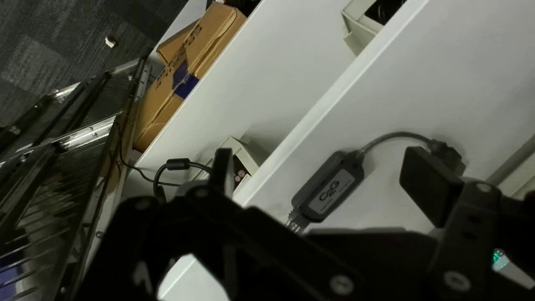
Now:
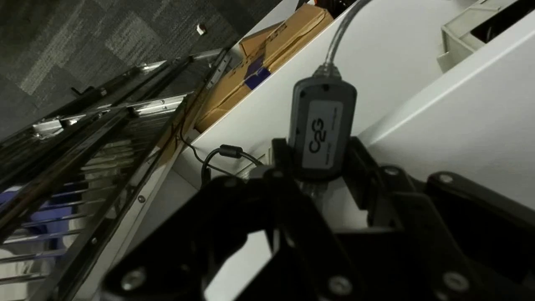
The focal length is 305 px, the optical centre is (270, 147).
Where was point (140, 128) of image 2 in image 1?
[75, 162]
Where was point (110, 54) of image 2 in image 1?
[11, 87]
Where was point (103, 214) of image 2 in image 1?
[64, 261]
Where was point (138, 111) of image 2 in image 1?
[66, 144]
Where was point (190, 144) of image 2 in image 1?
[134, 166]
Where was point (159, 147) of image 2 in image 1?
[103, 177]
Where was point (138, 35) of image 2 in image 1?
[39, 60]
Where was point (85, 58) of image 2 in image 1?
out of view
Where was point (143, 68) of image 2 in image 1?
[56, 95]
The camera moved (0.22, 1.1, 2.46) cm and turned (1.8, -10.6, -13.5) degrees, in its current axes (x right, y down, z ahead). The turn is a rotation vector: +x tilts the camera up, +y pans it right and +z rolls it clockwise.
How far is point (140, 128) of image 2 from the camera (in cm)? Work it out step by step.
Match in image 1: (75, 162)
Lens distortion: small
Without the rotation = (75, 162) rotated by (-1.8, 10.6, 13.5) degrees = (147, 134)
Parallax in x = 147 - 140 = 7 px, too small to triangulate
Depth by eye ≈ 59.8 cm
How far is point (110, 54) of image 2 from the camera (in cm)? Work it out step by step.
Match in image 1: (11, 87)
Lens distortion: small
Without the rotation = (11, 87) rotated by (-1.8, 10.6, 13.5) degrees = (113, 58)
Parallax in y = 58 - 54 = 4 px, too small to triangulate
Depth by eye ≈ 151.0 cm
